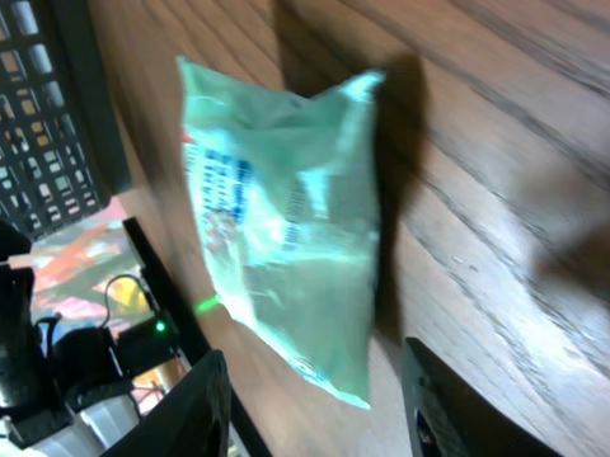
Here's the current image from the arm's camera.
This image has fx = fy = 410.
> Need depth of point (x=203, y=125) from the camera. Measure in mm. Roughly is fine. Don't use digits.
One hundred eighteen millimetres
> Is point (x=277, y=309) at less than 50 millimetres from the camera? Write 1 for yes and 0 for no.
0
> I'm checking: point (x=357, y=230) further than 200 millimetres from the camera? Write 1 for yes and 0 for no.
0
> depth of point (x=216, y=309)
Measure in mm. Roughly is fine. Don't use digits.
Three hundred eighty-two millimetres
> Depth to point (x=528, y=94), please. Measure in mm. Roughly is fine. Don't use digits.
Seventy-eight millimetres
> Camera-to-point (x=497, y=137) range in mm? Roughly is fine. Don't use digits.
Eighty-seven millimetres
